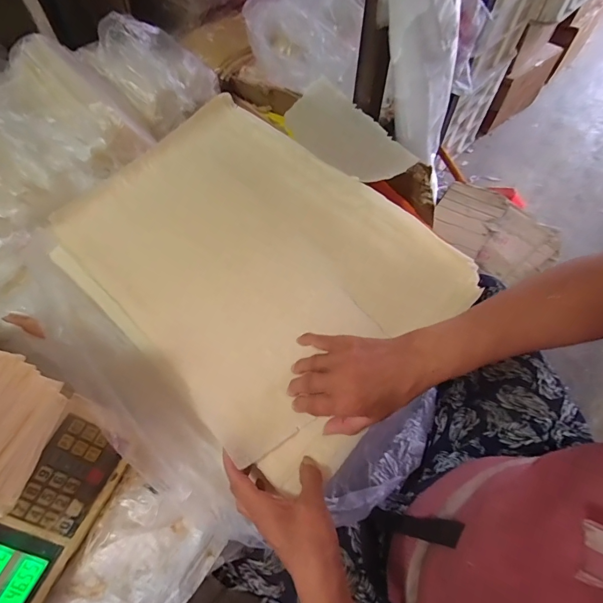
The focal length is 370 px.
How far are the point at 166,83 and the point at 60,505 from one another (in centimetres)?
65.6

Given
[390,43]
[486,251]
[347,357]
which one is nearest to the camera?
[347,357]

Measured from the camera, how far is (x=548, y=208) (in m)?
1.34

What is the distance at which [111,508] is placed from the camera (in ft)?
1.33

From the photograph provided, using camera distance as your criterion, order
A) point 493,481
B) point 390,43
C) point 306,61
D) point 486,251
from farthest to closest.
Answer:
point 486,251
point 306,61
point 390,43
point 493,481

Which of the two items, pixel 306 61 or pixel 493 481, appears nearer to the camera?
pixel 493 481

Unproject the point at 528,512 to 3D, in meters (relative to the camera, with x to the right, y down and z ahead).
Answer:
(0.176, 0.166, 0.303)

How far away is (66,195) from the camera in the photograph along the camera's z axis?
1.842ft

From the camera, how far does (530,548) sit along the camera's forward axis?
27.4cm

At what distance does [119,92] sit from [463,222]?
3.058 feet

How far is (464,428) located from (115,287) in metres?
0.53

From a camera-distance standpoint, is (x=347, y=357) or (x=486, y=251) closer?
(x=347, y=357)

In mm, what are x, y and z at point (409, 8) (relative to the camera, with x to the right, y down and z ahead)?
(127, -348, 457)

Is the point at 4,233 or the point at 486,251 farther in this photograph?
the point at 486,251

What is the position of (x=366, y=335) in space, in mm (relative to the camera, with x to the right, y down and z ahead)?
(78, 41, 458)

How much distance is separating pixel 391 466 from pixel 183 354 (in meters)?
0.29

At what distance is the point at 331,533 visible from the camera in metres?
0.31

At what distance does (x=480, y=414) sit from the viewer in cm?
56.8

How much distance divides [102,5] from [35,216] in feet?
1.94

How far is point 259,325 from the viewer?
1.524ft

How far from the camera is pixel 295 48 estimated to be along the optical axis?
2.443 feet

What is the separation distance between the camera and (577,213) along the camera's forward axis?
1322 millimetres

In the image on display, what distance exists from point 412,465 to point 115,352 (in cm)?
40.3
